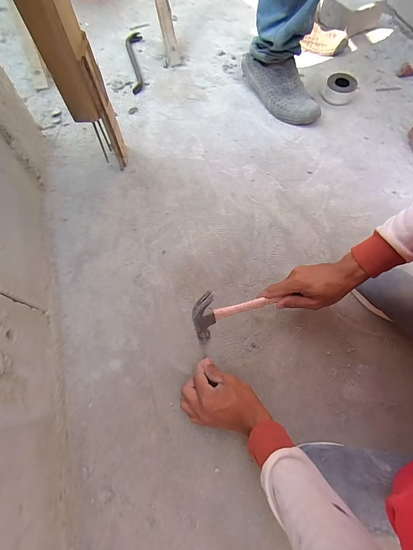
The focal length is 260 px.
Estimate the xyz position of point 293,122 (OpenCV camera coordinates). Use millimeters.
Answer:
(239, -419, 716)

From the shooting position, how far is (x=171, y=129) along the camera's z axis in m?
0.71

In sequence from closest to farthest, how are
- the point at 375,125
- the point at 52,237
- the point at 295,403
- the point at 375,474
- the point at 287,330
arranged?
the point at 375,474, the point at 295,403, the point at 287,330, the point at 52,237, the point at 375,125

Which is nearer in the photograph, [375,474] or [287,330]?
[375,474]

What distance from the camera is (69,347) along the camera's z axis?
0.49m

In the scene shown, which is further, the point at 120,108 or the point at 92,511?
the point at 120,108

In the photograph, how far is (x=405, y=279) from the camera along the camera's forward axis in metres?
0.49

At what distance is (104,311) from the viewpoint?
52.9cm

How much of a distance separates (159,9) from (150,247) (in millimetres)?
770

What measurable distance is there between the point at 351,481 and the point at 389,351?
0.24m

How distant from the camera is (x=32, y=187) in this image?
569 millimetres

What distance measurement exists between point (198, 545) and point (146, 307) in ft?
1.26

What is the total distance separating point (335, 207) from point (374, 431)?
1.535 feet

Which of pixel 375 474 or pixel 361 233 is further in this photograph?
pixel 361 233

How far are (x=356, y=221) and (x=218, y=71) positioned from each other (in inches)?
24.76

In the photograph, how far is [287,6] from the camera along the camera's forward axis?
58.3 cm

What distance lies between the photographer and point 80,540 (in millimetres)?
389

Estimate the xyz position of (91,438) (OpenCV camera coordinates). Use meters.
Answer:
(-0.193, 0.275, 0.438)

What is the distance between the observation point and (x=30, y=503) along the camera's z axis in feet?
1.06

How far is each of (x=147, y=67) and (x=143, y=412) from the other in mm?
979

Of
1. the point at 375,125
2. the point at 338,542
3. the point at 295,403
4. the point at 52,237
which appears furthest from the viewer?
the point at 375,125

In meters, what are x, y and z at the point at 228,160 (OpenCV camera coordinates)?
(0.058, -0.297, 0.675)

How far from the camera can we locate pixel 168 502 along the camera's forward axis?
16.15 inches
